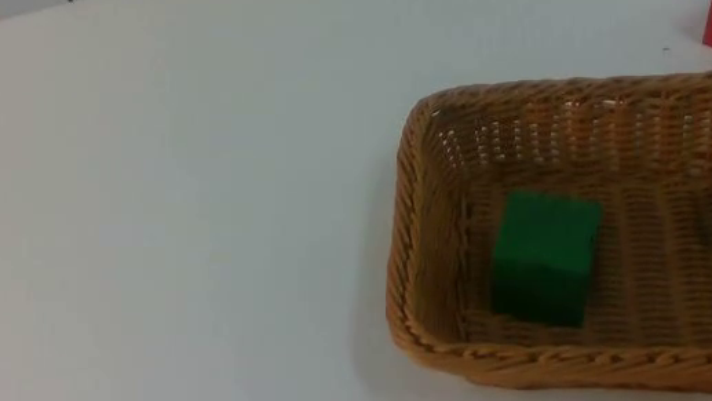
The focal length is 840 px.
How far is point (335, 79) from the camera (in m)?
0.619
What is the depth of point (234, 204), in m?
0.548
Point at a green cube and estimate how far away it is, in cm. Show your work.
Position in the image: (547, 254)
Endpoints: (534, 322), (552, 195)
Span in pixels = sqrt((552 - 534)^2 + (322 - 195)^2) = 128 px
Physical span: about 6.8 cm
Depth = focal length * physical span / span in pixels = 840 * 6.8 / 128 = 44.6 cm
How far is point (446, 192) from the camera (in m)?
0.502
